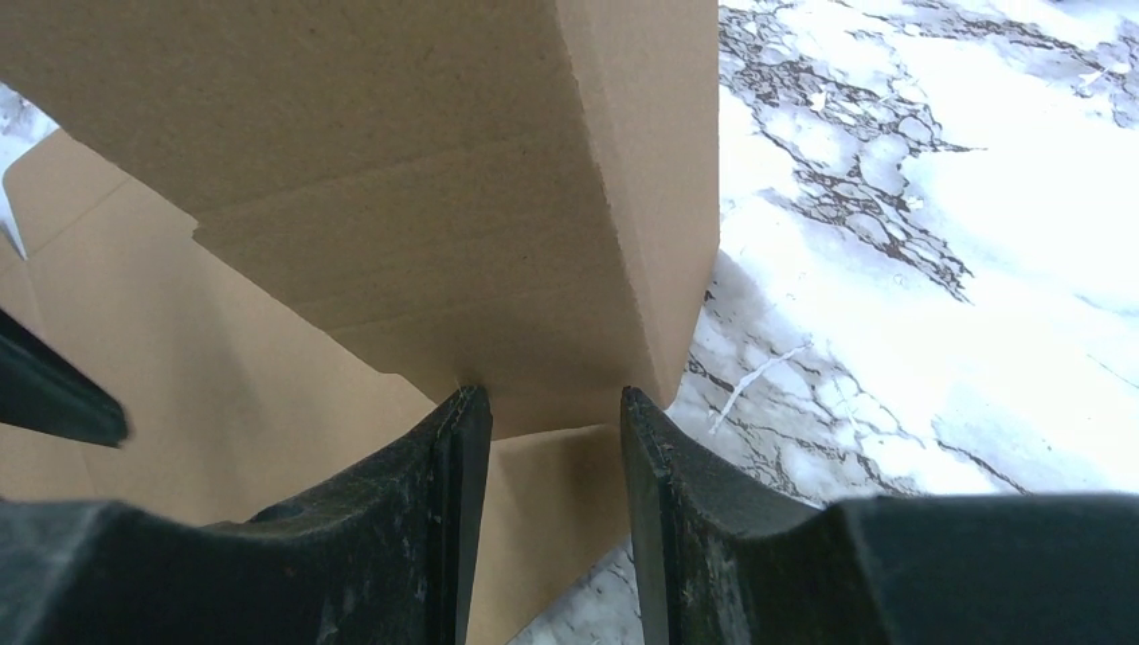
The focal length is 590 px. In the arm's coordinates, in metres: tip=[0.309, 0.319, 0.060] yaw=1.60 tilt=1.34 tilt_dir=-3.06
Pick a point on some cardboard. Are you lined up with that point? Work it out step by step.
Cardboard: at (262, 409)
Spot straight below the gripper: (552, 400)
Error right in the image ≈ -0.128 m
Error up in the image ≈ 0.023 m
Image right, in the arm's axes = (cos(yaw), sin(yaw)) = (cos(1.60), sin(1.60)) = (-0.029, 1.000)
Image up, in the arm's axes = (-sin(yaw), cos(yaw)) = (-1.000, -0.029)
Move = error right * image right + error up * image up = -0.128 * (-0.029, 1.000) + 0.023 * (-1.000, -0.029) = (-0.019, -0.129) m
New position = tip + move = (0.309, 0.319) + (-0.019, -0.129) = (0.290, 0.190) m
Length of the move = sqrt((-0.019)^2 + (-0.129)^2) = 0.130 m
Lined up (within 0.02 m)? 0.130 >= 0.02, so no
